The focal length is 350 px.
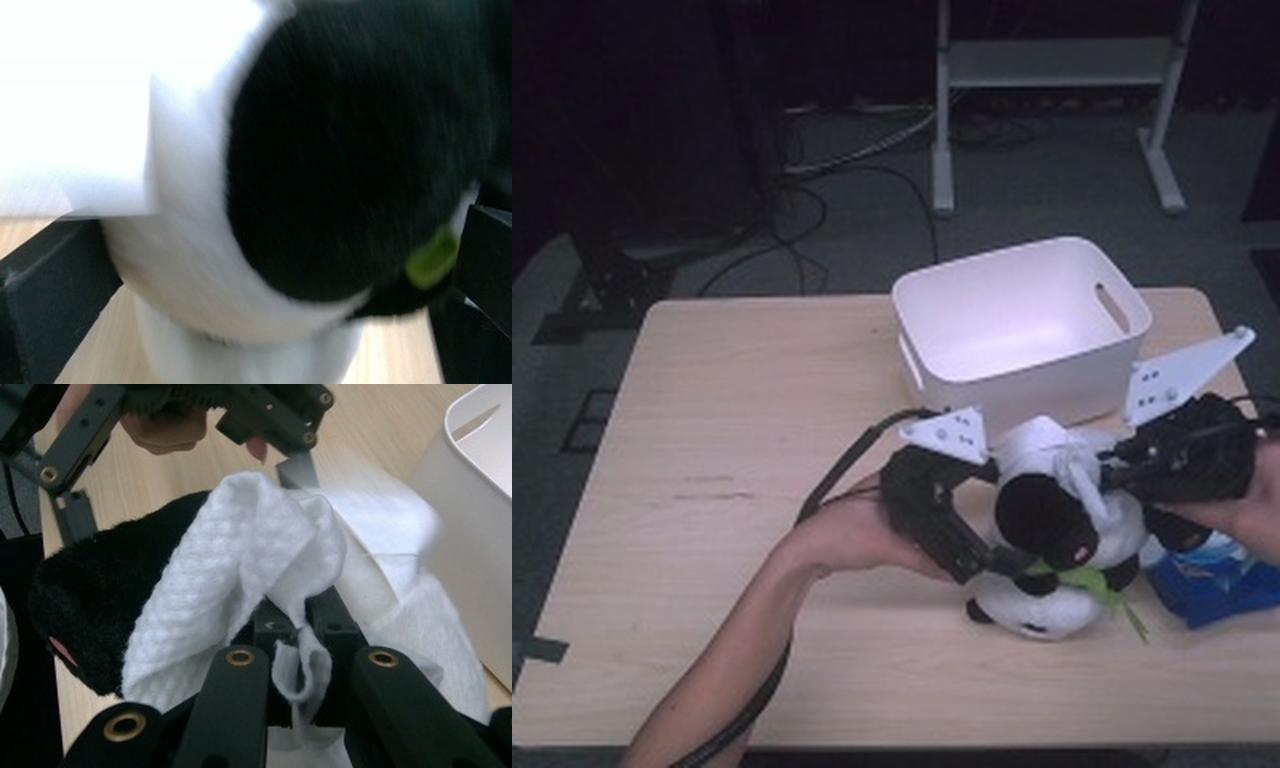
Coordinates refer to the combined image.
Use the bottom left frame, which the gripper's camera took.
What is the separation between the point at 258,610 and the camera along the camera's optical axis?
92mm

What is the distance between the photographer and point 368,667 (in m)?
0.068

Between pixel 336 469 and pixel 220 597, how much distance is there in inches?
13.44

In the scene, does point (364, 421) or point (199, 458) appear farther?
point (364, 421)

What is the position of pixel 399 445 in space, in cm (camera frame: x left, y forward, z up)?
(-17.2, 41.6, 15.7)

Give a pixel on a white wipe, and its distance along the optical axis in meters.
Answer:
[237,568], 0.093 meters

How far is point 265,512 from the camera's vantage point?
90 millimetres

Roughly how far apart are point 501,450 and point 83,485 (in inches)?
16.72

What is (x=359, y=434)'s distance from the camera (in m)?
0.420

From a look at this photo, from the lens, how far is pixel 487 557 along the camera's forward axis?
0.233 m

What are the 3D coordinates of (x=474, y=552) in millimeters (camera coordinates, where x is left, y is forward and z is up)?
(-152, 240, 16)

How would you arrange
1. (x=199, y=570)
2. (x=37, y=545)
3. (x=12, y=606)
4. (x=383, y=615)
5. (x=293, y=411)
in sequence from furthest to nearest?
(x=37, y=545) > (x=12, y=606) > (x=293, y=411) > (x=383, y=615) > (x=199, y=570)

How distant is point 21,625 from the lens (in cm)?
40.2

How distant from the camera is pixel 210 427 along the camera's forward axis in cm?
40.9

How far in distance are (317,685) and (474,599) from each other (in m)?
0.240

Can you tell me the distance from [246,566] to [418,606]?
72mm

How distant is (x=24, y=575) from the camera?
45.4 centimetres

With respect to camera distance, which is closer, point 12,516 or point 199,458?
point 199,458
